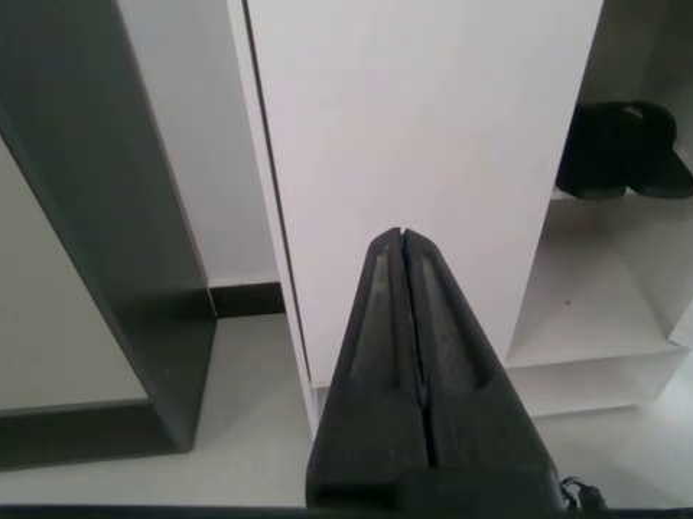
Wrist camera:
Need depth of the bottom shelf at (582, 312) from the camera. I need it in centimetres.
approx. 64.3 cm

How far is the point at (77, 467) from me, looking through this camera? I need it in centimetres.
approx. 66.3 cm

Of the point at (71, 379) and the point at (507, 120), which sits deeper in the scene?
the point at (71, 379)

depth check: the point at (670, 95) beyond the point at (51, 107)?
yep

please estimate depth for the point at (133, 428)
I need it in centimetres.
approx. 62.3 cm

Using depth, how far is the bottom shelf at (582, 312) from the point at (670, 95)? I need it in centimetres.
approx. 30.2 cm

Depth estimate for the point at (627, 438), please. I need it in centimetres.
approx. 65.6 cm

